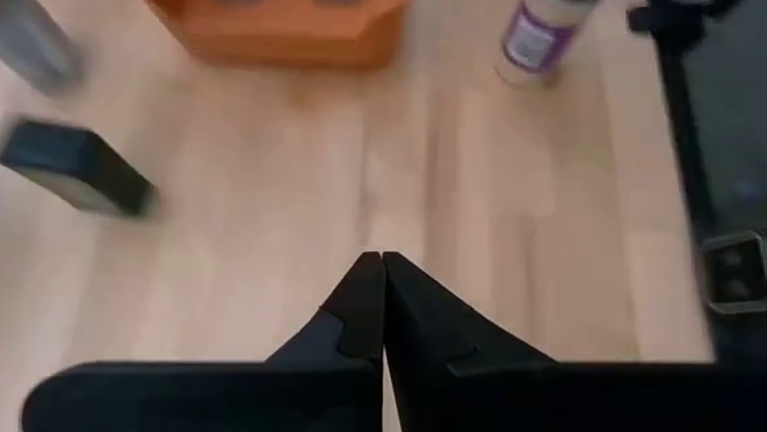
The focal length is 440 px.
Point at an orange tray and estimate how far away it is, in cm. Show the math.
Location: (283, 29)
Endpoints: (154, 10), (403, 10)
Apparent size = 403 − 154 = 249 px
True size ≈ 17.5 cm
Distance from the camera = focal length × true size / apparent size = 440 × 17.5 / 249 = 30.9 cm
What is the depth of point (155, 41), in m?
0.380
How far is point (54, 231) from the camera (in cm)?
32.3
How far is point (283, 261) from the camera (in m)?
0.306
